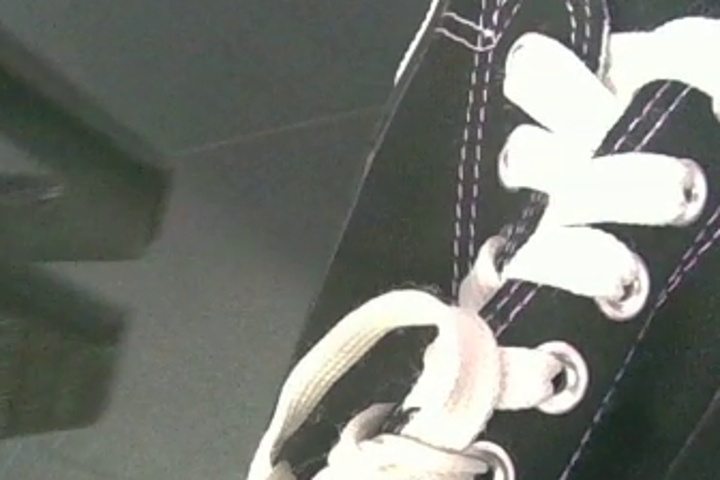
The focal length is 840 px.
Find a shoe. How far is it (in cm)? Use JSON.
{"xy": [680, 50], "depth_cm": 11.8}
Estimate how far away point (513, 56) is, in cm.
14.1
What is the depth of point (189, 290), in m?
0.20
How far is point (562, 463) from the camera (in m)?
0.12
